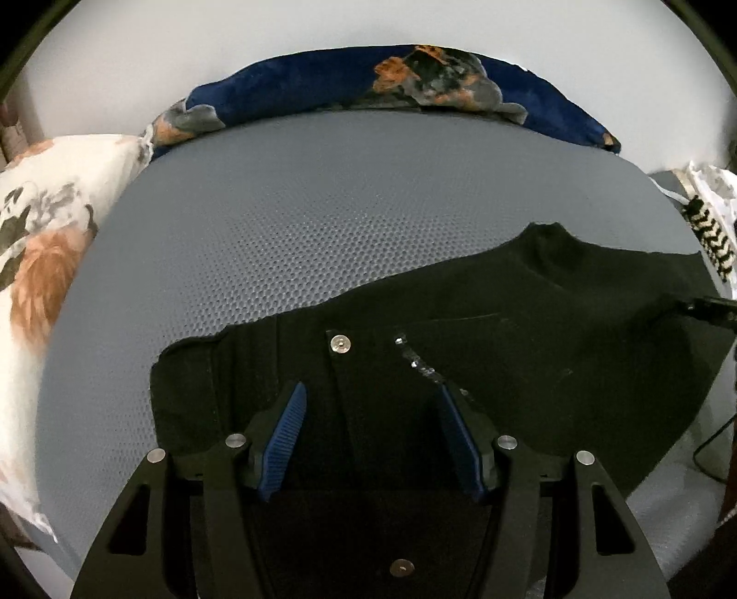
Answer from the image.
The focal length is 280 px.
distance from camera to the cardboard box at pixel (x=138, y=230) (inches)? Not in this picture
how far between the point at (x=440, y=84) and the point at (x=147, y=232)
(Unit: inches) Approximately 18.5 in
If I drew a straight line from the point at (x=301, y=338) to the metal button at pixel (x=340, y=343), how long would it be (inches)? Approximately 0.8 in
